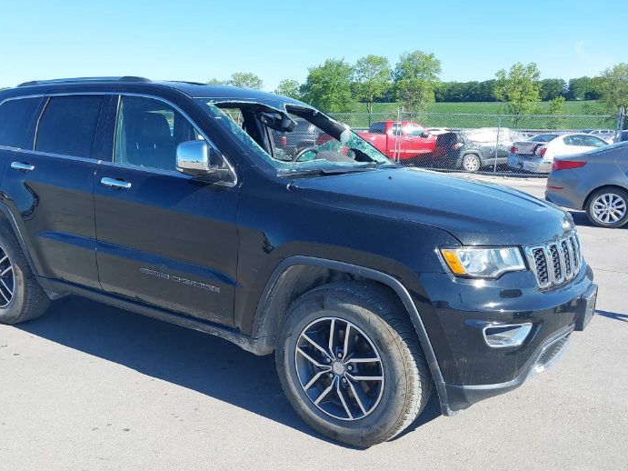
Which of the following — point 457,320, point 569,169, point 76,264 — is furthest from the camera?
point 569,169

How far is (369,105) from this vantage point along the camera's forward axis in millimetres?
69088

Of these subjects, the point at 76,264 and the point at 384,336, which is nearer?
the point at 384,336

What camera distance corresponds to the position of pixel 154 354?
4.74m

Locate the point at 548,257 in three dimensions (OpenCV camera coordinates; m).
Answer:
(1.20, 0.12, 3.44)

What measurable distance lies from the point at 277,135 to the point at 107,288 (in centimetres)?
168

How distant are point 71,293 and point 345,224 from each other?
242cm

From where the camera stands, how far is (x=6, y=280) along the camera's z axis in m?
5.16

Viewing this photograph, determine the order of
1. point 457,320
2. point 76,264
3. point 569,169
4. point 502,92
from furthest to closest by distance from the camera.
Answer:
point 502,92, point 569,169, point 76,264, point 457,320

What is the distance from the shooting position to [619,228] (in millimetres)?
10586

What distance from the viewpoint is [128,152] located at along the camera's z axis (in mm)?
4351

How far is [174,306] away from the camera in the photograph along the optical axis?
409 cm

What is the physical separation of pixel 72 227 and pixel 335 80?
6515 centimetres

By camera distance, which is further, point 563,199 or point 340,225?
point 563,199

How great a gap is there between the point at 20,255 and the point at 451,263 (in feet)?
11.1

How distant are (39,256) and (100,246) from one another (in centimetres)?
75

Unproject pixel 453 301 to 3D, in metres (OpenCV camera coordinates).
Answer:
(0.65, 0.31, 3.13)

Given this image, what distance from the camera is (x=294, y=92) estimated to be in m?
70.2

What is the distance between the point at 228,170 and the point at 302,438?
1561 millimetres

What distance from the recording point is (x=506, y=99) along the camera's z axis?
6157cm

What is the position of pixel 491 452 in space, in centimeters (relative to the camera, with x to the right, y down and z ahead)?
(93, 114, 349)

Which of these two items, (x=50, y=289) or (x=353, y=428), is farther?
(x=50, y=289)

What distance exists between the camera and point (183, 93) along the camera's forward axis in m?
4.18
